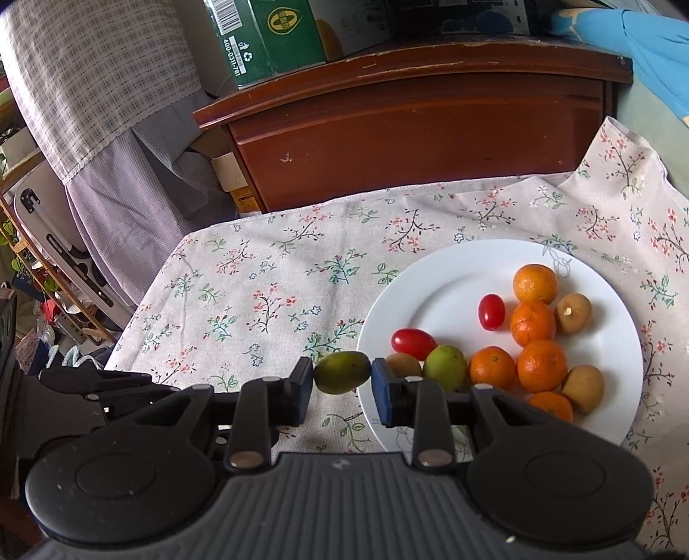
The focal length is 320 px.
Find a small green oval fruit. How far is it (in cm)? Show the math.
Position in the image: (340, 372)
Opposite edges: (333, 353), (350, 390)
Size in the image = √((350 − 333)² + (390 − 353)²) = 41 px
Real size ≈ 1.9 cm
Depth = focal length × real size / size in the image = 320 × 1.9 / 41 = 14.8 cm
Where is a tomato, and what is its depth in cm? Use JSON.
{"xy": [491, 306], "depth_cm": 20.1}
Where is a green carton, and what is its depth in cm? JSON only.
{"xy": [266, 39], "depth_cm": 23.9}
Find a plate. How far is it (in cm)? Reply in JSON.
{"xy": [436, 296], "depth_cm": 23.8}
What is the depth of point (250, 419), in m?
0.07
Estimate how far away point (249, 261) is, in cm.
35.5
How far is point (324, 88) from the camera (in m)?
0.27
